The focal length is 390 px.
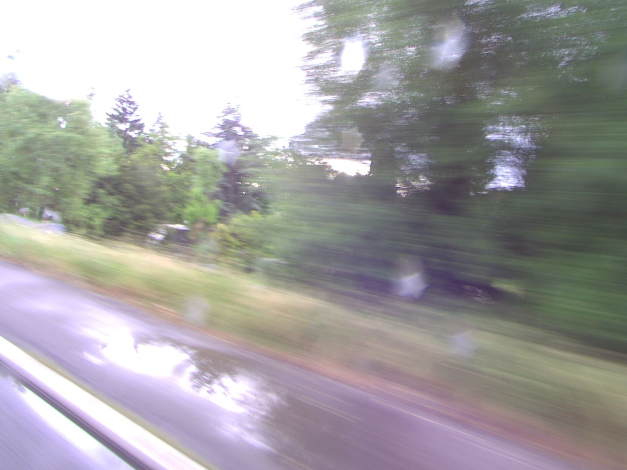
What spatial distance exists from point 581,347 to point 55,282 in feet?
27.7

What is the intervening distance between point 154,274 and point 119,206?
13532 mm

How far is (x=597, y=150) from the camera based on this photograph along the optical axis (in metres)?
2.57

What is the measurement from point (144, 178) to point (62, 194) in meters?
3.68

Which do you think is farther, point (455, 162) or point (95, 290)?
point (95, 290)

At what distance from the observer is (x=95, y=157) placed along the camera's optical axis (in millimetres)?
16273

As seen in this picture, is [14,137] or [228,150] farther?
[228,150]

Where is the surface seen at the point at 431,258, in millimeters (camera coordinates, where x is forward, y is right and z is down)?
(5552, 1720, 334)

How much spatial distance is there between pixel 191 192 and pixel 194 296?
19.5 m

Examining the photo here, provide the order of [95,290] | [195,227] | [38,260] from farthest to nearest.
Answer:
1. [195,227]
2. [38,260]
3. [95,290]

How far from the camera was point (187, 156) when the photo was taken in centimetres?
2978

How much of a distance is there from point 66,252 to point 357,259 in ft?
19.0

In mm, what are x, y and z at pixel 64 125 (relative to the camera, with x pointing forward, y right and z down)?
(18409, -11400, -4803)

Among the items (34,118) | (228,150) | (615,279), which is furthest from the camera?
(228,150)

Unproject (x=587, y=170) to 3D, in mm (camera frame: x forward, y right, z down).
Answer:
(2659, 1939, -441)

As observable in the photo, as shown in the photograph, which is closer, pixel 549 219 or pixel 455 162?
pixel 549 219

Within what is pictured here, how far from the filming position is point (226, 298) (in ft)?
18.4

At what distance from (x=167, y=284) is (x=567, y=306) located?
5.20 meters

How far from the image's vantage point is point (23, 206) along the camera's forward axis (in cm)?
1593

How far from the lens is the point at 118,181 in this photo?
1872 cm

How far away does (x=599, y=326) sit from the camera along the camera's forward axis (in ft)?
10.6

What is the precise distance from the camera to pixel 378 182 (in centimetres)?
456

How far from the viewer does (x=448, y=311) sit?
4.61 metres
